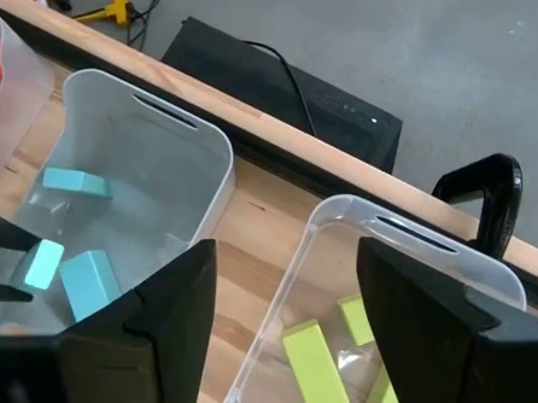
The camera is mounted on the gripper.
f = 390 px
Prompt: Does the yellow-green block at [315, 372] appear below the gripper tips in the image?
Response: yes

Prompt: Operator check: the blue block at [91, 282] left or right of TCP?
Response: left

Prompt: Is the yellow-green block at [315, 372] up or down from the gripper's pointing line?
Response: down

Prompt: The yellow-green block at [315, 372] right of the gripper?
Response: yes

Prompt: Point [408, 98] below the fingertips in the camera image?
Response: no

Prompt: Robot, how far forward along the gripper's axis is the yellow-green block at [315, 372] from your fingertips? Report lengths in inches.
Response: roughly 4.7 inches

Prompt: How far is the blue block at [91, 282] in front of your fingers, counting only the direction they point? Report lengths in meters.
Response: roughly 0.162 meters

